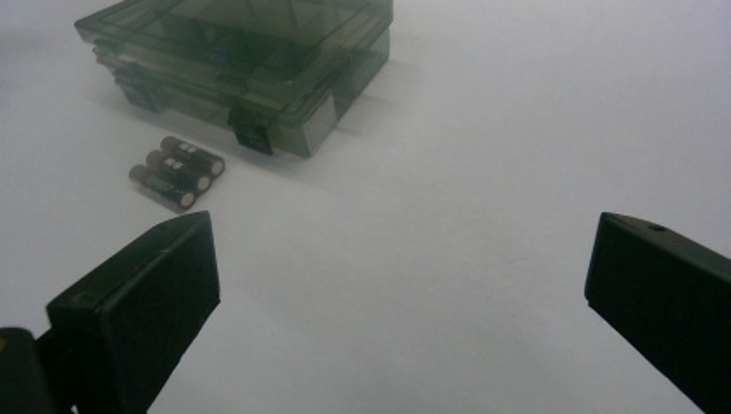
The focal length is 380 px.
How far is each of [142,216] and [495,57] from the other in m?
0.287

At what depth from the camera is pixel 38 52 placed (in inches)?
14.67

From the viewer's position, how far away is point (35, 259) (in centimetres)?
22.9

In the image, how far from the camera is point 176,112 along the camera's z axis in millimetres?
299

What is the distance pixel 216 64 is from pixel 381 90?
123 millimetres

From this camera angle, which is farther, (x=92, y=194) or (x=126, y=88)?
(x=126, y=88)

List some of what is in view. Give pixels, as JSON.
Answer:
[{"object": "box", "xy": [250, 59]}]

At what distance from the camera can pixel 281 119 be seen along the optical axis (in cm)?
22.8

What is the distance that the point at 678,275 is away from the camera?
0.229ft

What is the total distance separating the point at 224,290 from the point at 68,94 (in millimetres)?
266

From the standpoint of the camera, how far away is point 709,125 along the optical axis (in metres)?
0.245

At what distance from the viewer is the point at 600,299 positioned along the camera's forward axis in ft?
0.292

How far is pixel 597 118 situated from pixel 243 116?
23.8cm

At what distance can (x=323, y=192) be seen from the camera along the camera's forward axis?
0.239 meters

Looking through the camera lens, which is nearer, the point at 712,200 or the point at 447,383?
the point at 447,383

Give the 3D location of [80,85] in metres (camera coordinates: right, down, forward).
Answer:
(-0.257, -0.109, 0.335)

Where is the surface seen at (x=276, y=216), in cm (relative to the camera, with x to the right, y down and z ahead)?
(-5.4, 0.6, 23.2)

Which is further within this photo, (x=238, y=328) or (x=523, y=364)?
(x=238, y=328)
